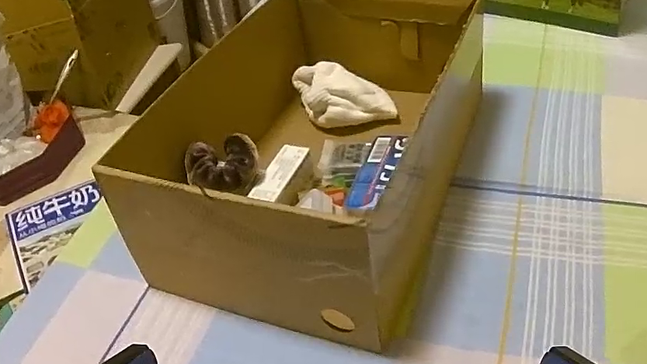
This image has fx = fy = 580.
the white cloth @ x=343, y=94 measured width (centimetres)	8.5
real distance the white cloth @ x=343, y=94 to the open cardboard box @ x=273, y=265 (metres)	0.262
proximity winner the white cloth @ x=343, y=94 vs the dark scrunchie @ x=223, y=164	dark scrunchie
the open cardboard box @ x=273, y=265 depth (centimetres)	37.5
